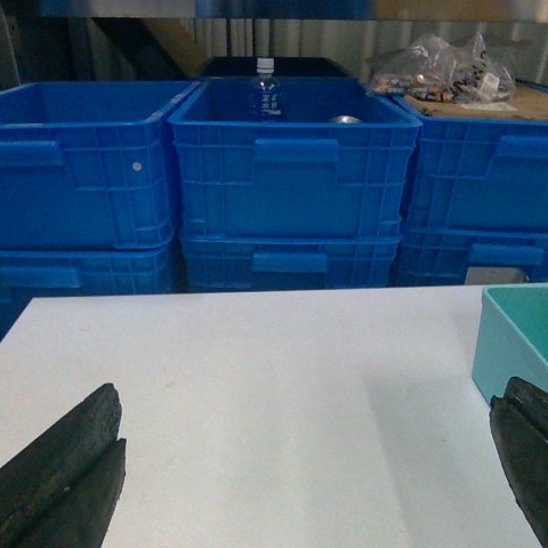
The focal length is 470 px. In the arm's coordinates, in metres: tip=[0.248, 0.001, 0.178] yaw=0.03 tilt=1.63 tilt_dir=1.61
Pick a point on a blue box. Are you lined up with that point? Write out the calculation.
Blue box: pixel (513, 343)
Spot straight below the gripper: below the picture
Offset right in the picture ≈ 0.188 m
Offset up in the picture ≈ 0.238 m
Picture right, in the arm's axes = (cos(yaw), sin(yaw)) = (cos(0.03), sin(0.03)) = (1.000, 0.030)
Picture up, in the arm's axes = (-sin(yaw), cos(yaw)) = (-0.030, 1.000)
Move = offset right × picture right + offset up × picture up = 0.188 × (1.000, 0.030) + 0.238 × (-0.030, 1.000) = (0.181, 0.244) m
Target = tip + move = (0.248, 0.001) + (0.181, 0.244) = (0.429, 0.245) m
Distance to move = √(0.181² + 0.244²) = 0.304 m
Lined up (within 0.02 m)? 0.304 ≥ 0.02, so no
